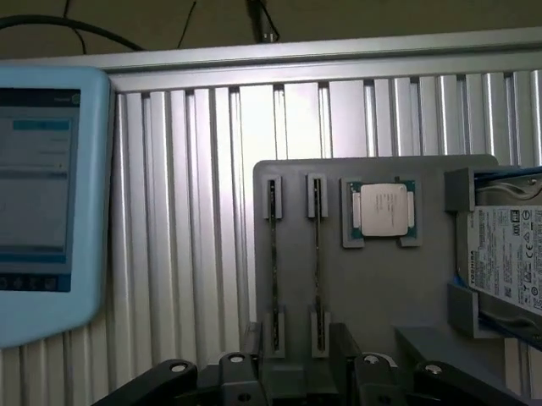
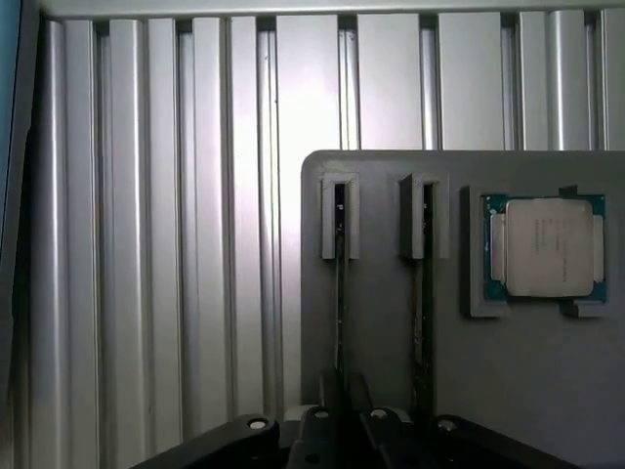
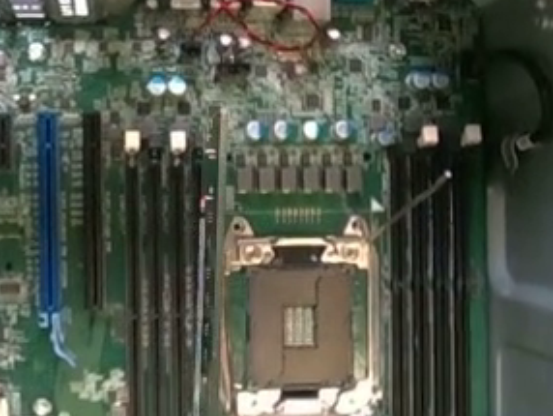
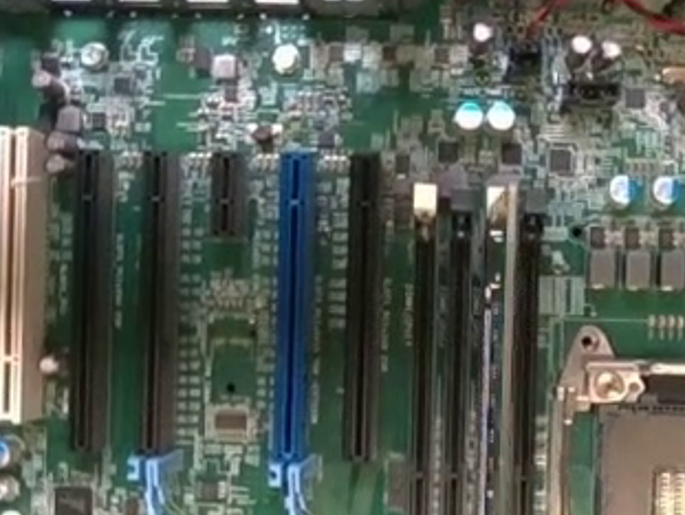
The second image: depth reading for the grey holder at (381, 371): 17 cm
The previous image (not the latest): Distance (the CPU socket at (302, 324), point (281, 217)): 5 cm
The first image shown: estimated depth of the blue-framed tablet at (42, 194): 27 cm
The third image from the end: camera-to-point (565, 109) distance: 19 cm
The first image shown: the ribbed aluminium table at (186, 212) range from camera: 30 cm
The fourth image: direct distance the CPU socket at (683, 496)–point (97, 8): 23 cm
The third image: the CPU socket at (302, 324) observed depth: 37 cm
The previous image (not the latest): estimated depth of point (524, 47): 35 cm
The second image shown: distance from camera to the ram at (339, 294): 17 cm
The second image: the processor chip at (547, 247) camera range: 16 cm
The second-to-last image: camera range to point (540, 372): 35 cm
